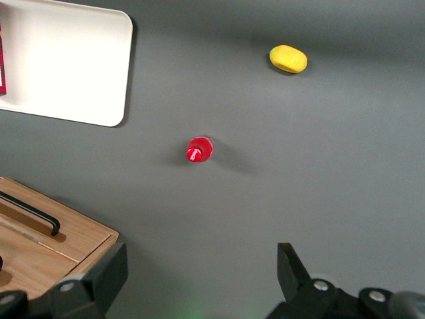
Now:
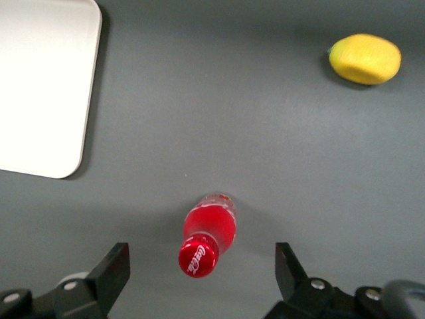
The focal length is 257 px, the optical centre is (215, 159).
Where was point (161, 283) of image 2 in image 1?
[172, 186]
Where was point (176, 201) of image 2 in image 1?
[180, 140]
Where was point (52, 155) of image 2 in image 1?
[105, 113]
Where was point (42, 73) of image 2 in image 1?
[96, 61]
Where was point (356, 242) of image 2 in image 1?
[282, 163]
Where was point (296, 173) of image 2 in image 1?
[249, 124]
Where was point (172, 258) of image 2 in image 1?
[178, 172]
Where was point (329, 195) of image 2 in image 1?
[268, 137]
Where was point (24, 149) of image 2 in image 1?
[88, 108]
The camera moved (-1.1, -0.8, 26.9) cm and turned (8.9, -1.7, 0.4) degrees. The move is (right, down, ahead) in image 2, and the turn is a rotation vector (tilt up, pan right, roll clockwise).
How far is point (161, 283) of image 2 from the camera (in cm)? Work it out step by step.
Same point in image 1: (172, 186)
Lens distortion: small
Corrected for the turn = (172, 186) rotated by (-8.9, 1.7, -0.4) degrees = (179, 227)
Shift in y = 227 − 283 = -56 px
Pixels from centre = 227 − 159 = 68 px
Depth = (focal length × move down − pixels from centre × move ahead) ÷ shift = (257 × (-0.8) − 68 × 26.9) ÷ (-56) = (-205.6 − 1829.2) ÷ (-56) = -2034.8 ÷ (-56) = 36.3 cm
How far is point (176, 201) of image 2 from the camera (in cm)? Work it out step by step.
Same point in image 1: (180, 140)
Lens distortion: small
Corrected for the turn = (180, 140) rotated by (-8.9, 1.7, -0.4) degrees = (188, 180)
Shift in y = 180 − 201 = -21 px
Pixels from centre = 180 − 159 = 21 px
Depth = (focal length × move down − pixels from centre × move ahead) ÷ shift = (257 × (-0.8) − 21 × 26.9) ÷ (-21) = (-205.6 − 564.9) ÷ (-21) = -770.5 ÷ (-21) = 36.7 cm
